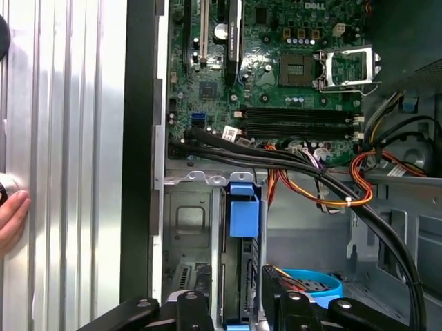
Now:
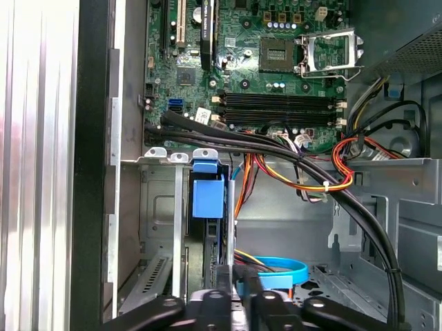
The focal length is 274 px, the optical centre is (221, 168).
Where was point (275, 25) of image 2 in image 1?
[295, 41]
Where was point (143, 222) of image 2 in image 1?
[166, 232]
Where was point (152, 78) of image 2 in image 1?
[175, 92]
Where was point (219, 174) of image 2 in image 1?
[252, 195]
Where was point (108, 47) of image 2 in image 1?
[152, 79]
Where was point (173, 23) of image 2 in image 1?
[195, 39]
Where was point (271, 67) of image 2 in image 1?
[290, 82]
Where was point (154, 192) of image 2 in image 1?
[176, 202]
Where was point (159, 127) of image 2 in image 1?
[182, 141]
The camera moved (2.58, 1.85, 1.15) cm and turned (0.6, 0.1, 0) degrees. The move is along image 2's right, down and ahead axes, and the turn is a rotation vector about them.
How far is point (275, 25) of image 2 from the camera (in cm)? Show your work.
Same point in image 1: (295, 41)
Lens distortion: small
Corrected for the turn = (295, 41) rotated by (-0.6, -0.1, 0) degrees = (294, 45)
Parallax in y = 45 - 25 = 20 px
Pixels from centre = 45 - 168 = -123 px
Depth = (focal length * move down - pixels from centre * move ahead) / parallax = (274 * 1.85 - (-123) * 1.15) / 20 = (506.9 - (-141.45)) / 20 = 648.35 / 20 = 32.4 cm
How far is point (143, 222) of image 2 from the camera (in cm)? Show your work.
Same point in image 1: (166, 232)
Lens distortion: small
Corrected for the turn = (166, 232) rotated by (-0.6, -0.1, 0) degrees = (165, 235)
Parallax in x = 165 - 143 = 22 px
Pixels from centre = 165 - 221 = -56 px
Depth = (focal length * move right - pixels from centre * move ahead) / parallax = (274 * 2.58 - (-56) * 1.15) / 22 = (706.92 - (-64.4)) / 22 = 771.32 / 22 = 35.1 cm
